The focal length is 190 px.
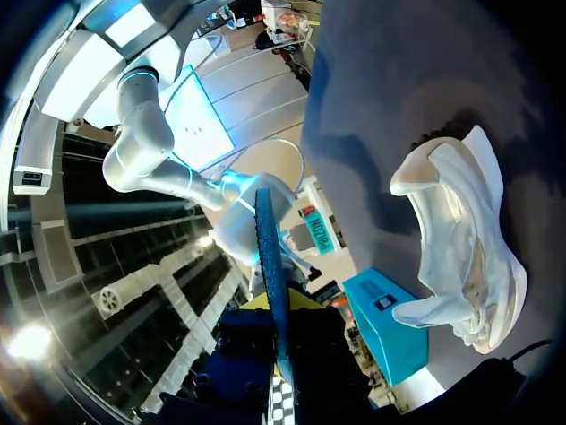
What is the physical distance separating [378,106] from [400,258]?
0.364 meters

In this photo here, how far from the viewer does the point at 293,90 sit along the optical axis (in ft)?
6.706

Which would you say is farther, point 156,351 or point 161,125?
point 156,351

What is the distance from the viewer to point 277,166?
215.8cm

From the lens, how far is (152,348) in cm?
266.4

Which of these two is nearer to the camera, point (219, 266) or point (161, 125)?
point (161, 125)

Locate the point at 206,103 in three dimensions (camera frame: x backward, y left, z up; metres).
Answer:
(-1.498, 0.732, 1.050)

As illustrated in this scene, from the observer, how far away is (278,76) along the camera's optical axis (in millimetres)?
2003

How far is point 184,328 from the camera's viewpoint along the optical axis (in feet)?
13.016

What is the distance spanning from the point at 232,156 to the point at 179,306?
177.89 inches

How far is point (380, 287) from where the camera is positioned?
1.694 feet

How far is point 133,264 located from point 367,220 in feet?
16.407

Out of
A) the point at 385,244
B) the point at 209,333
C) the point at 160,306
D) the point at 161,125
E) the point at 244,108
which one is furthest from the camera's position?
the point at 209,333

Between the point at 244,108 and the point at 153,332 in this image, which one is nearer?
the point at 244,108

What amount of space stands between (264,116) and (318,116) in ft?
5.739

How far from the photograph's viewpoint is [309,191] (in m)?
1.763

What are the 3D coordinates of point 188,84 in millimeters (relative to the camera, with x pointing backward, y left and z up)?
(-1329, 891, 1217)

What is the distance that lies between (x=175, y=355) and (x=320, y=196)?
4961 mm

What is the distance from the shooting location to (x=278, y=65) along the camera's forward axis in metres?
1.978

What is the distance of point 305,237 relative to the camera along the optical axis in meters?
1.833

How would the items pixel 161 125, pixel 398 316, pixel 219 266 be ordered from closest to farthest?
pixel 398 316
pixel 161 125
pixel 219 266

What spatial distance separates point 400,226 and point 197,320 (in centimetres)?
598.5

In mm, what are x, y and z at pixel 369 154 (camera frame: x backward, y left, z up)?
(-366, -186, 126)
